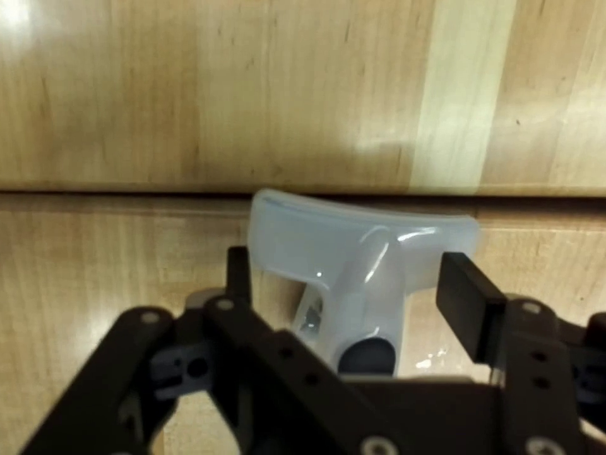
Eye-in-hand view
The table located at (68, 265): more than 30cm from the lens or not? no
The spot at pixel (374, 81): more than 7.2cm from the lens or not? yes
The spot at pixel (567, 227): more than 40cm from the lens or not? no
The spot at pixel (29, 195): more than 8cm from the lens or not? yes
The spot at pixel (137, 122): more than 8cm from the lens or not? yes
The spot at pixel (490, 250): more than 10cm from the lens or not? yes
